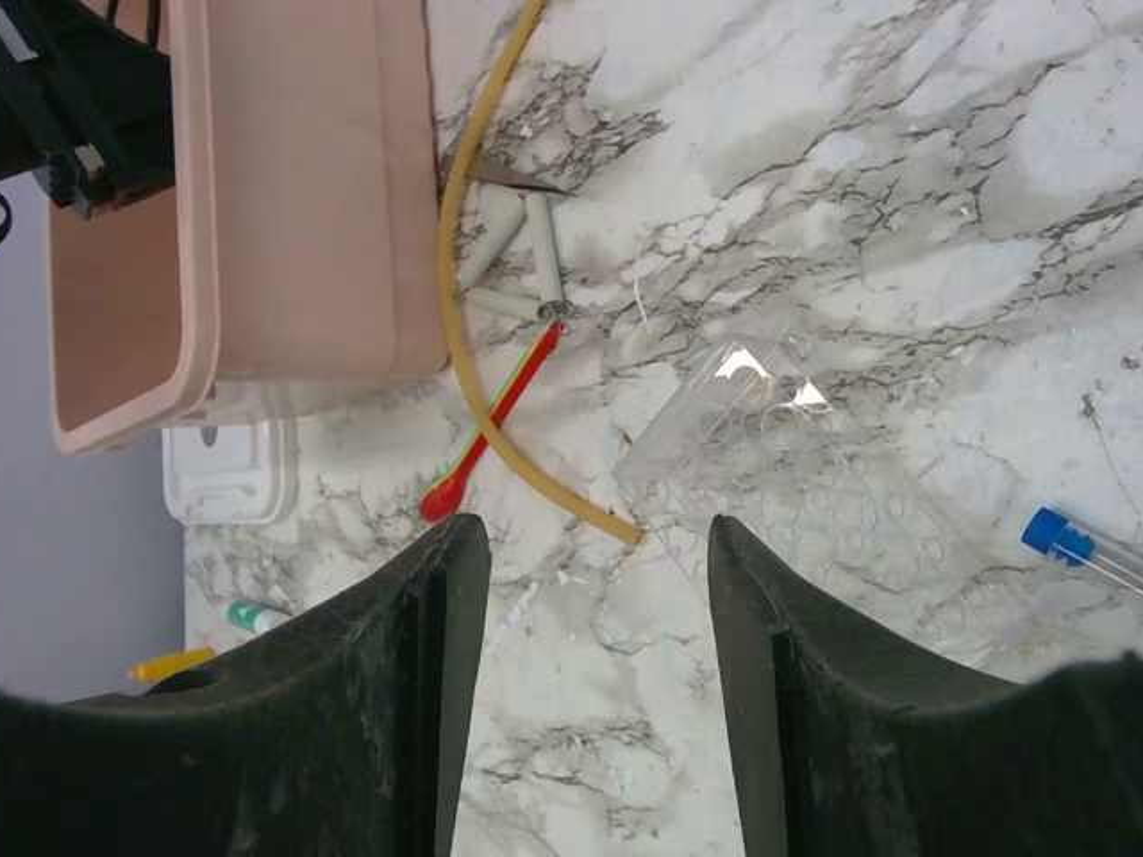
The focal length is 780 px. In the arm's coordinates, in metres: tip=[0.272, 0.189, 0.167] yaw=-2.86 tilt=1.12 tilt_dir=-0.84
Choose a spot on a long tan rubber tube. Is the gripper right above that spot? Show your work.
Long tan rubber tube: at (531, 474)
Going straight down, the gripper lands at: (908, 510)
Offset right in the image ≈ -0.185 m
Offset up in the image ≈ 0.016 m
Image right, in the arm's axes = (cos(yaw), sin(yaw)) = (cos(-2.86), sin(-2.86)) = (-0.961, -0.278)
Image up, in the arm's axes = (-sin(yaw), cos(yaw)) = (0.278, -0.961)
Move = offset right · image right + offset up · image up = -0.185 · (-0.961, -0.278) + 0.016 · (0.278, -0.961) = (0.182, 0.036) m
Goal = tip + move = (0.272, 0.189) + (0.182, 0.036) = (0.454, 0.225) m
Distance to move = √(0.182² + 0.036²) = 0.186 m
Lined up (within 0.02 m)? 0.186 ≥ 0.02, so no
